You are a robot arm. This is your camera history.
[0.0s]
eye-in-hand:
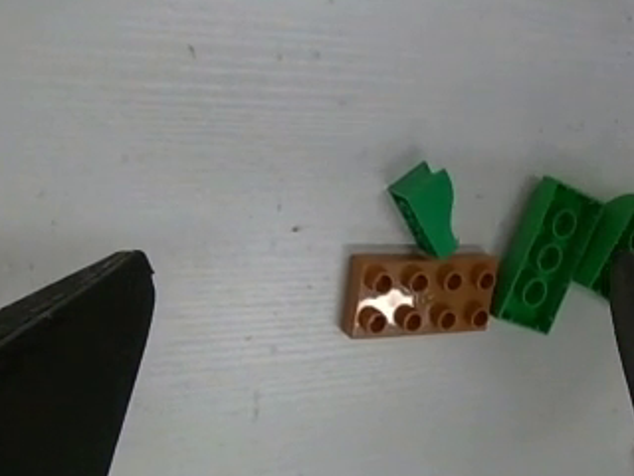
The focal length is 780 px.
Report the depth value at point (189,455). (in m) roughly 0.29 meters
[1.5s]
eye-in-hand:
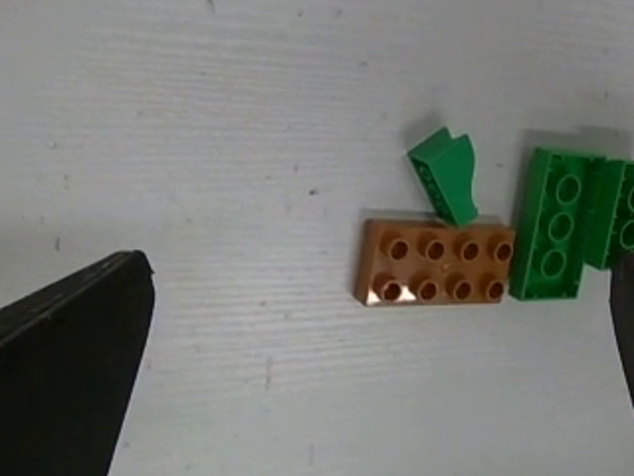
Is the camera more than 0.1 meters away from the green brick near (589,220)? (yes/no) yes
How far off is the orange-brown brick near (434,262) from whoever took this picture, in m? roughly 0.30 meters
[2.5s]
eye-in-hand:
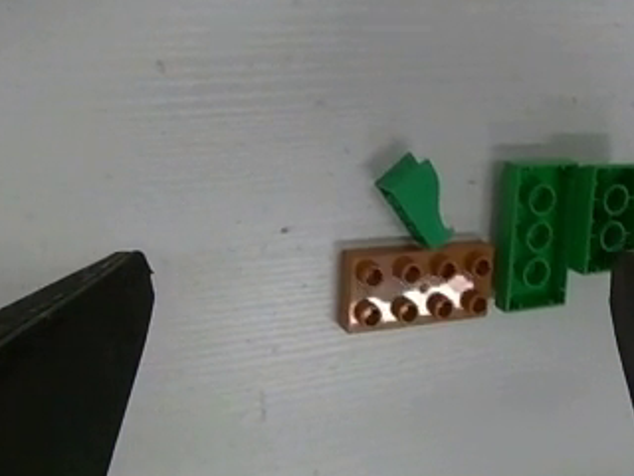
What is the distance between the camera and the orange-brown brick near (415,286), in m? roughly 0.31 meters
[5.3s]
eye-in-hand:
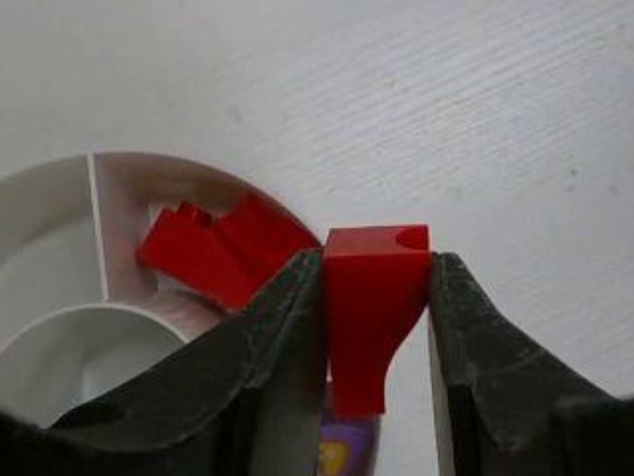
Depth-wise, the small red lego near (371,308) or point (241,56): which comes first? the small red lego near (371,308)
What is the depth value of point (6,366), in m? roughly 0.20 meters
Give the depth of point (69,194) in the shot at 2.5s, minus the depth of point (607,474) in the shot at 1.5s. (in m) -0.13 meters
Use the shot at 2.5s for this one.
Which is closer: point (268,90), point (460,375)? point (268,90)
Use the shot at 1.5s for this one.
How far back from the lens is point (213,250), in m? roughly 0.27 meters
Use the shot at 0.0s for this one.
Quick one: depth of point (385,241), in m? roughly 0.30 meters
